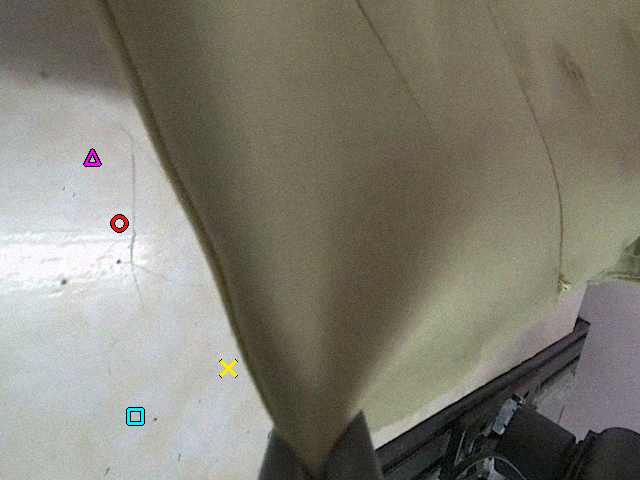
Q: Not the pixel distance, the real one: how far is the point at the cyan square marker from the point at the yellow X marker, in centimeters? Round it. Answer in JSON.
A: {"result_cm": 4}
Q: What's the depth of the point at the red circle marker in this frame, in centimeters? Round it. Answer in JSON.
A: {"result_cm": 18}
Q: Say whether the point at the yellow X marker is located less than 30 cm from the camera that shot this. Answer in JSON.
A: {"result": true}
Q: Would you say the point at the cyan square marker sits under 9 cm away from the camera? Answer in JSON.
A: {"result": false}
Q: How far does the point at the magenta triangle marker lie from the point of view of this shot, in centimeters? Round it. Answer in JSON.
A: {"result_cm": 16}
